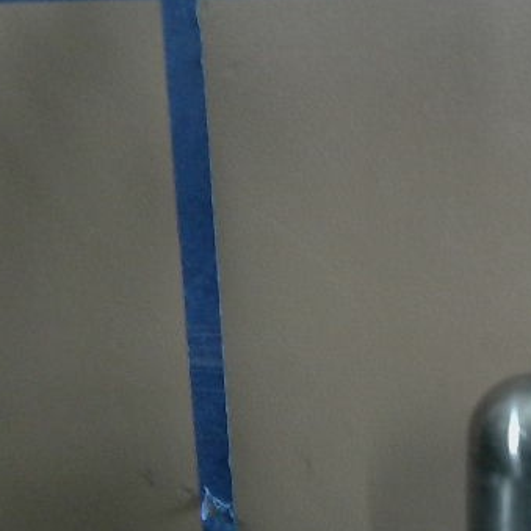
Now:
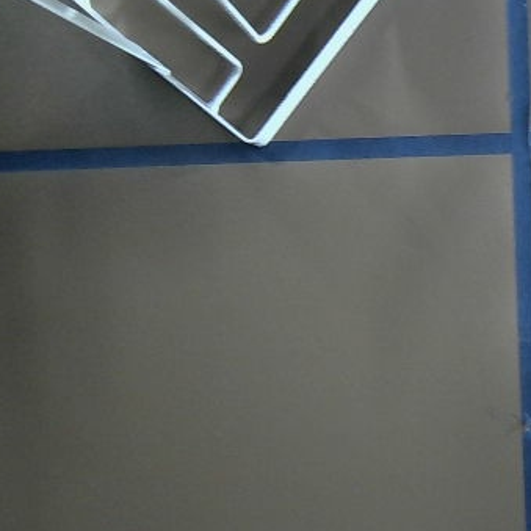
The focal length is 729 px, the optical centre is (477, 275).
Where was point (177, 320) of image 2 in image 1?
out of view
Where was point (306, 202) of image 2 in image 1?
out of view
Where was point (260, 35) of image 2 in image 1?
out of view
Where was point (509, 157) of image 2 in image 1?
[157, 5]
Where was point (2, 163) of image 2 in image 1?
out of view
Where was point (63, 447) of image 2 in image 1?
out of view
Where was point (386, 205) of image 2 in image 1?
out of view
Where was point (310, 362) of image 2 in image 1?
out of view
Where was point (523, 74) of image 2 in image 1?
out of view
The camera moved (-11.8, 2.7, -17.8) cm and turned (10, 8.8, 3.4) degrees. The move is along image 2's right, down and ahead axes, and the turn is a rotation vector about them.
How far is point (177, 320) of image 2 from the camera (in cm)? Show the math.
Match in image 1: out of view, so can't triangulate
Depth by eye ≈ 34.5 cm
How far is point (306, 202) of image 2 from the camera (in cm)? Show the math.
Match in image 1: out of view, so can't triangulate
Depth by eye ≈ 34.3 cm
